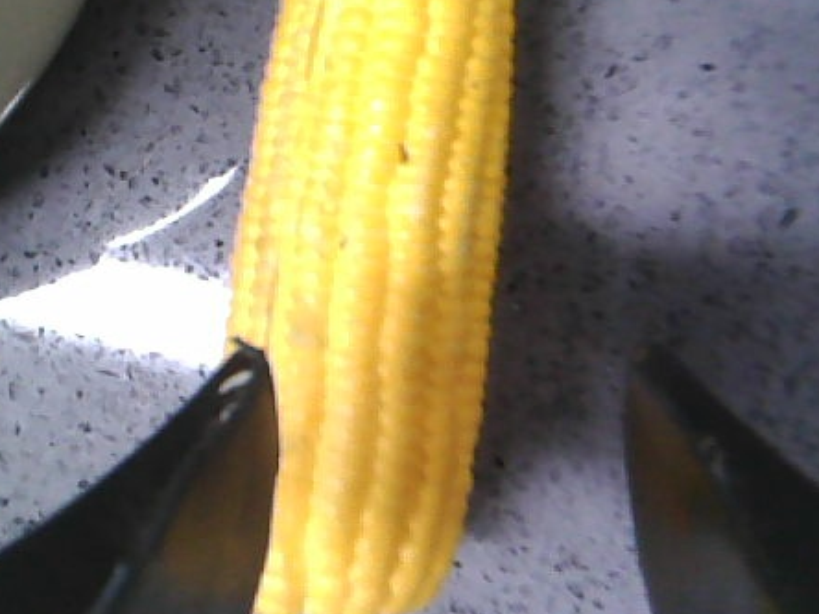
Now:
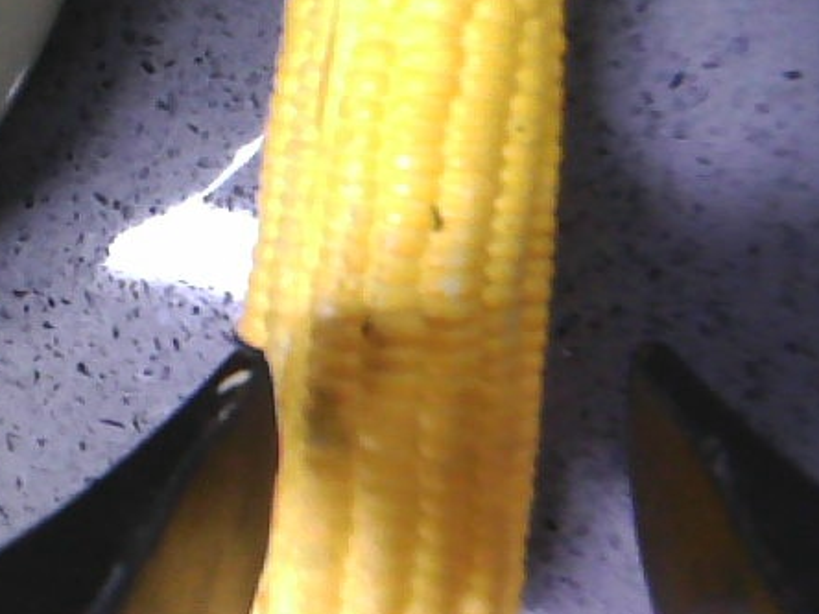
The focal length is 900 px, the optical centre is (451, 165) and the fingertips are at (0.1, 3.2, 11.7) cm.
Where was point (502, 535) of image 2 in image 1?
[451, 458]
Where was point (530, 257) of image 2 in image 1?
[482, 198]
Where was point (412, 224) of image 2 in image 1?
[383, 157]
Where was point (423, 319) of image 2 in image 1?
[390, 239]
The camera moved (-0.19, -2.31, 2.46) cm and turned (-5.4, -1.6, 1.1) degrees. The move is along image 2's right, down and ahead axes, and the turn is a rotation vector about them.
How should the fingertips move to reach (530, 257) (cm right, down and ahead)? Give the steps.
Same point in image 1: (482, 198)
Lens distortion: small
With the camera's turn undone = (482, 198) rotated by (5.4, 1.6, -1.1) degrees = (507, 112)
Parallax in y = 112 − 257 = -145 px
Pixels from centre = 112 − 165 = -53 px
Depth = (focal length × move down − pixels from centre × move ahead) ÷ parallax = (900 × (-2.31) − (-53) × 2.46) ÷ (-145) = (-2079 − (-130.38)) ÷ (-145) = -1948.62 ÷ (-145) = 13.4 cm
Right of the camera = (x − centre x) × depth ÷ focal length = (530 − 451) × 13.4 ÷ 900 = 1.2 cm
Down from the camera = (y − centre y) × depth ÷ focal length = (257 − 165) × 13.4 ÷ 900 = 1.4 cm
From the fingertips = (right, down, depth) − fingertips = (1.2, 1.4, 13.4) − (0.1, 3.2, 11.7) = (1.1, -1.8, 1.7) cm
Would the fingertips close on that exact spot? no
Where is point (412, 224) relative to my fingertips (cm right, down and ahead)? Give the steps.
Same point in image 1: (383, 157)
Lens distortion: small
With the camera's turn undone = (383, 157) rotated by (5.4, 1.6, -1.1) degrees = (407, 73)
Parallax in y = 73 − 224 = -151 px
Pixels from centre = 73 − 165 = -92 px
Depth = (focal length × move down − pixels from centre × move ahead) ÷ parallax = (900 × (-2.31) − (-92) × 2.46) ÷ (-151) = (-2079 − (-226.32)) ÷ (-151) = -1852.68 ÷ (-151) = 12.3 cm
Right of the camera = (x − centre x) × depth ÷ focal length = (412 − 451) × 12.3 ÷ 900 = -0.5 cm
Down from the camera = (y − centre y) × depth ÷ focal length = (224 − 165) × 12.3 ÷ 900 = 0.8 cm
From the fingertips = (right, down, depth) − fingertips = (-0.5, 0.8, 12.3) − (0.1, 3.2, 11.7) = (-0.6, -2.4, 0.6) cm
Would the fingertips close on that exact spot? no
